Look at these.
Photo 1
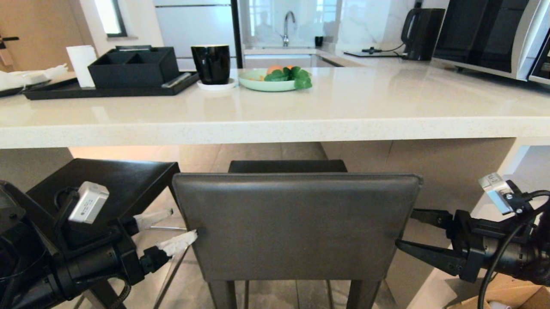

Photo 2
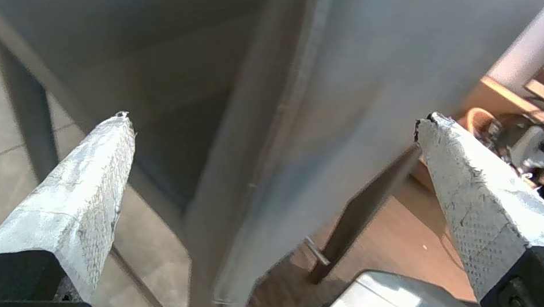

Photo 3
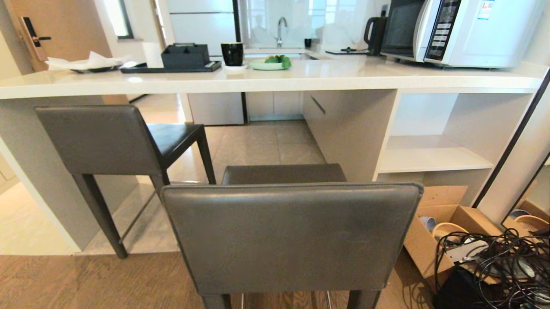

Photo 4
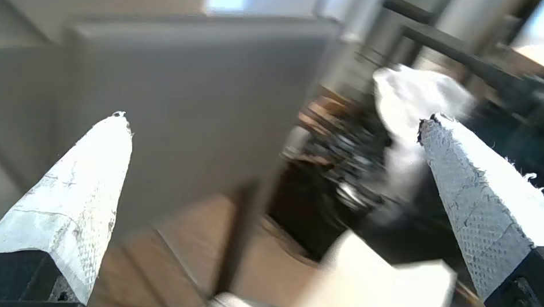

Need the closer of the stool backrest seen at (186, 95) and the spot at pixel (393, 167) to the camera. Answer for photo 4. The stool backrest seen at (186, 95) is closer.
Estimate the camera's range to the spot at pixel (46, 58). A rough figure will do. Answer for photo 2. The spot at pixel (46, 58) sits about 30 centimeters away.
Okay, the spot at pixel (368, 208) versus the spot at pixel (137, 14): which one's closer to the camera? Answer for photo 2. I'd say the spot at pixel (137, 14).
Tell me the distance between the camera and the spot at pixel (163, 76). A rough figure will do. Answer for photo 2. Somewhere near 31 centimeters.
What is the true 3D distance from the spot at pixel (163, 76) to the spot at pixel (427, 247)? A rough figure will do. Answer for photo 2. About 91 centimeters, straight-line.
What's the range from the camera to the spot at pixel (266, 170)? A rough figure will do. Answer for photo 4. The camera is 61 centimeters from the spot at pixel (266, 170).
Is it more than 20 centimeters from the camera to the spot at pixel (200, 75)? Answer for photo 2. Yes
